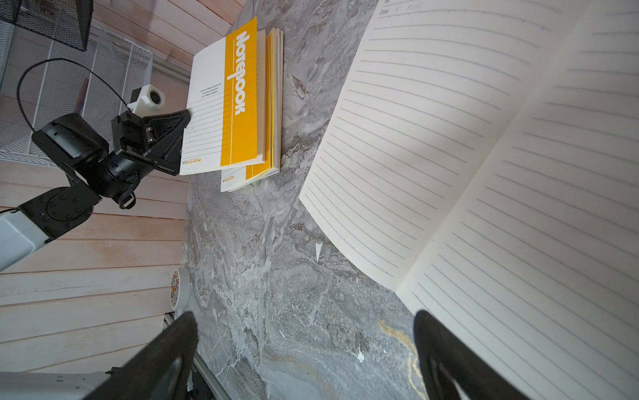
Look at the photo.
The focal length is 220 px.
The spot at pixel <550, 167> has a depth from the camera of 0.12 m.
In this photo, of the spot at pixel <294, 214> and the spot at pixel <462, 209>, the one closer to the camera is the spot at pixel <462, 209>.
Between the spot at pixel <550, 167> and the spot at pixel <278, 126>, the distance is 0.28 m.
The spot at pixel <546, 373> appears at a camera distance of 0.11 m.
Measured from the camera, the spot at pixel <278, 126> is 0.32 m away.
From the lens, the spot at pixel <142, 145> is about 0.33 m away.
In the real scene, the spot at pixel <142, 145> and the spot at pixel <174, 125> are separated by 0.05 m, point to point.
